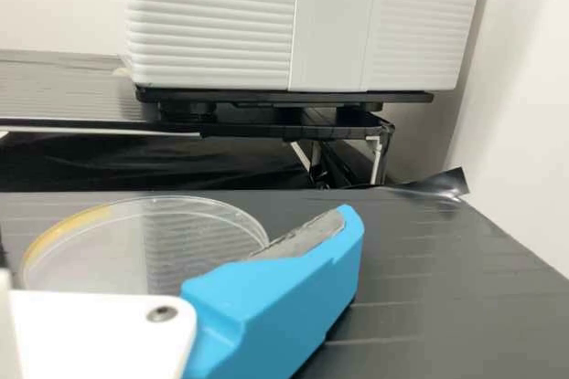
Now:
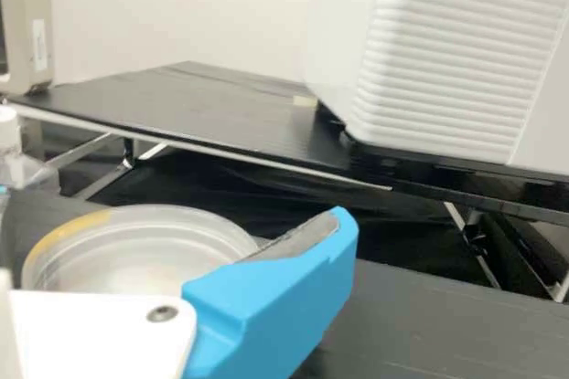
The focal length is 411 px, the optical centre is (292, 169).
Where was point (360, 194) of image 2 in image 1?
[214, 159]
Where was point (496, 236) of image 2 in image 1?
[333, 170]
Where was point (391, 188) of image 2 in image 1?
[199, 133]
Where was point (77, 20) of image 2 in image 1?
out of view
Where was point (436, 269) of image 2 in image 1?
hidden
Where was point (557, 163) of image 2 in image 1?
[332, 82]
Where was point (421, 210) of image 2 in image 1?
[273, 162]
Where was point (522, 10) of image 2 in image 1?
out of view
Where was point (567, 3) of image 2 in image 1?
out of view
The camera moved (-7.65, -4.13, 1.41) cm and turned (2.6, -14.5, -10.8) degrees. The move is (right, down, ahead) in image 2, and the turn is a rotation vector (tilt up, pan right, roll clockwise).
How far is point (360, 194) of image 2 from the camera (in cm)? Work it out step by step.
Match in image 1: (214, 159)
Lens distortion: small
Corrected for the turn = (214, 159) rotated by (-2.6, 14.5, 10.8) degrees = (320, 173)
Parallax in x = 320 - 360 = -40 px
Pixels from centre = 320 - 292 = 28 px
Depth = (focal length * move right - pixels from centre * move ahead) / parallax = (411 * (-7.65) - 28 * 1.41) / (-40) = (-3144.15 - 39.48) / (-40) = -3183.63 / (-40) = 79.6 cm
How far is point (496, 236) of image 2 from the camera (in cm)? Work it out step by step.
Match in image 1: (333, 170)
Lens distortion: small
Corrected for the turn = (333, 170) rotated by (-2.6, 14.5, 10.8) degrees = (440, 208)
Parallax in x = 440 - 496 = -56 px
Pixels from centre = 440 - 292 = 148 px
Depth = (focal length * move right - pixels from centre * move ahead) / parallax = (411 * (-7.65) - 148 * 1.41) / (-56) = (-3144.15 - 208.68) / (-56) = -3352.83 / (-56) = 59.9 cm
